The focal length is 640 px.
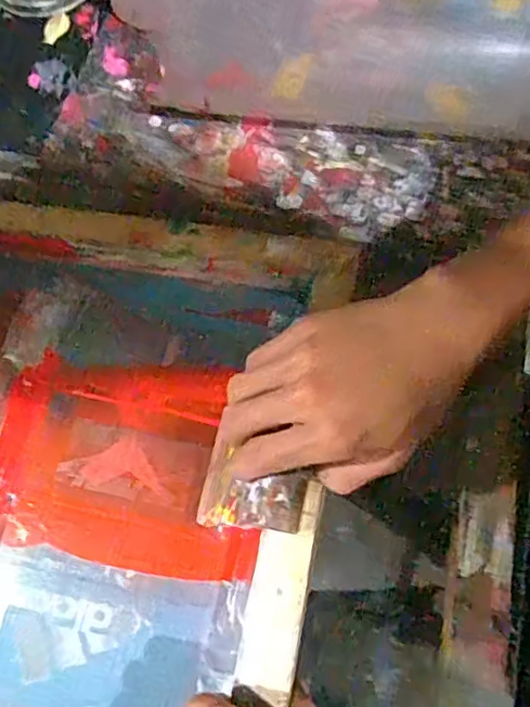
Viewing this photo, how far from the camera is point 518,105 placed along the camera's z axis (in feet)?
1.772

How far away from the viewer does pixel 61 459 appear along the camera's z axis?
441mm

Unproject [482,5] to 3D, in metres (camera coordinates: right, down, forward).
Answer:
(0.191, -0.304, 0.522)

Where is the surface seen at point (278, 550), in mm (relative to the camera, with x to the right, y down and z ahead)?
(10, 110, 374)

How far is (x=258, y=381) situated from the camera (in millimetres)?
345

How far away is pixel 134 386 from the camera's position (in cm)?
45.6

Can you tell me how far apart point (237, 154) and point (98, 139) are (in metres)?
0.124

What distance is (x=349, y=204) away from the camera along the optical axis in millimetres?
517

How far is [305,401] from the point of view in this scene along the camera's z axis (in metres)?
0.315

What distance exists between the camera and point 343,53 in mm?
550

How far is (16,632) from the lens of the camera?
0.413 m

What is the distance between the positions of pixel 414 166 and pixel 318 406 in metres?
0.297

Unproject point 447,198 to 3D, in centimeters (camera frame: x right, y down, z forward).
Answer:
(15.3, -13.1, 51.2)

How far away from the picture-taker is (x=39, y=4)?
604 millimetres

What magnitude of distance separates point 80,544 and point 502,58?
1.704 feet
